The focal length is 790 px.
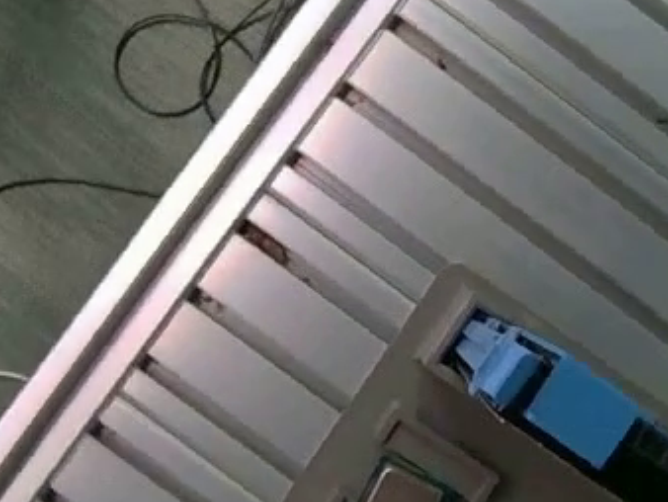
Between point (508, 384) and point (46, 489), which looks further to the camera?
point (46, 489)

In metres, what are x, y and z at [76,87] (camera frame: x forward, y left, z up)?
(1.256, 0.395, 0.250)

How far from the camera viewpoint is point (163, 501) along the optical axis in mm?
376

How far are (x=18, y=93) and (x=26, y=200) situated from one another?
0.164 m

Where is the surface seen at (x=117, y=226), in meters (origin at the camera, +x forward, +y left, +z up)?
(1.251, 0.333, 0.037)

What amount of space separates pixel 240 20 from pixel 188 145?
0.683ft

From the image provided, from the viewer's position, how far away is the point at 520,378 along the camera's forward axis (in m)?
0.205

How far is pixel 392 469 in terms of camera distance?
348 millimetres

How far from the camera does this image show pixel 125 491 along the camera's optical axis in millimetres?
378

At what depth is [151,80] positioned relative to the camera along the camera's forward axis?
1.252 meters

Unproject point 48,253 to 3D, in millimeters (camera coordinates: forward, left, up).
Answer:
(1257, 441, -6)

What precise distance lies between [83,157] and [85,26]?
0.200 meters

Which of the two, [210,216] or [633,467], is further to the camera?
[210,216]

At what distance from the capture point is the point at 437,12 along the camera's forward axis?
14.77 inches

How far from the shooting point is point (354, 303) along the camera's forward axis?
376 mm

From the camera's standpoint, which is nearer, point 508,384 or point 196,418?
point 508,384

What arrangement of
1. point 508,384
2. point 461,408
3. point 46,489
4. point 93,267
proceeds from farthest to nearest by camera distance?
point 93,267 > point 46,489 > point 461,408 > point 508,384

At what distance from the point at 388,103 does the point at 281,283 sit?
9.9 cm

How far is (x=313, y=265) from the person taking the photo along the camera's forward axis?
379 millimetres

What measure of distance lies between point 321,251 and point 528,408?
181 millimetres

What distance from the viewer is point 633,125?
368 millimetres

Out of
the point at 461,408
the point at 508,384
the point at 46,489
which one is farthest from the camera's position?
the point at 46,489
